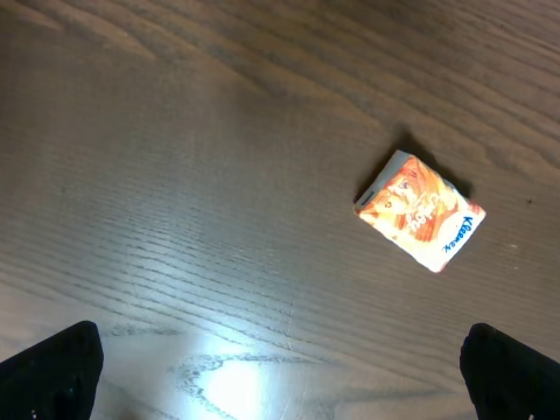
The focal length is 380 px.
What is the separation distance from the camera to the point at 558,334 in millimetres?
305

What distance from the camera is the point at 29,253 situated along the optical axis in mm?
263

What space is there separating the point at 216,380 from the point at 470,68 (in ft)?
0.97

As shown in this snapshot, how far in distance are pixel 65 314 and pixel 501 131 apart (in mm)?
343

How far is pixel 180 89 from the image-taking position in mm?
253

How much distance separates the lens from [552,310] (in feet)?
0.99

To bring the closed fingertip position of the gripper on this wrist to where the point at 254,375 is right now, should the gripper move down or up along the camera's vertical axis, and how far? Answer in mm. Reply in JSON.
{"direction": "down", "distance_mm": 93}

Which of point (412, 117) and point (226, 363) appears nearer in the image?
point (412, 117)

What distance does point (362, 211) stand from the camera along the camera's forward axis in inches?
9.87

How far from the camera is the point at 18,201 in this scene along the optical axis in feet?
0.84

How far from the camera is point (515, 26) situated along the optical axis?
262 mm

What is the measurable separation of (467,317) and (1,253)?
0.35m

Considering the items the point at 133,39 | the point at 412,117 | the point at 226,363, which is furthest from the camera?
the point at 226,363

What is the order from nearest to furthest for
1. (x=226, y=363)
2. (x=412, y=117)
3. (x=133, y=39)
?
(x=133, y=39) → (x=412, y=117) → (x=226, y=363)

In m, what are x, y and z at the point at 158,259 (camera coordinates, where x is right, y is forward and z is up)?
(-0.087, 0.271, -0.035)

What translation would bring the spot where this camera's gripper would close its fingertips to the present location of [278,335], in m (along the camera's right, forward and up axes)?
(0.000, 0.192, -0.061)

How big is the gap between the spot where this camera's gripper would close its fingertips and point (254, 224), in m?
0.18

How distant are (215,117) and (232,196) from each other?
55 millimetres

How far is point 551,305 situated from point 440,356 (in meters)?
0.10

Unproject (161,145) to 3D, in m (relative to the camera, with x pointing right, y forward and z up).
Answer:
(-0.081, 0.258, 0.044)

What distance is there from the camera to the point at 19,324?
271 millimetres

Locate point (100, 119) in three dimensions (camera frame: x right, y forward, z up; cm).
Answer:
(-12.0, 25.2, 6.0)

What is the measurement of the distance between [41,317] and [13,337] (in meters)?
0.03

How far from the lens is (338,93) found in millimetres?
261

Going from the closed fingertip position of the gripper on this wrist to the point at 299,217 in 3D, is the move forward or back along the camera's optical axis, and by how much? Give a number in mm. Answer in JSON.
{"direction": "forward", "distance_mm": 178}

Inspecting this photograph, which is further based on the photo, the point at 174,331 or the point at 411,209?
the point at 174,331
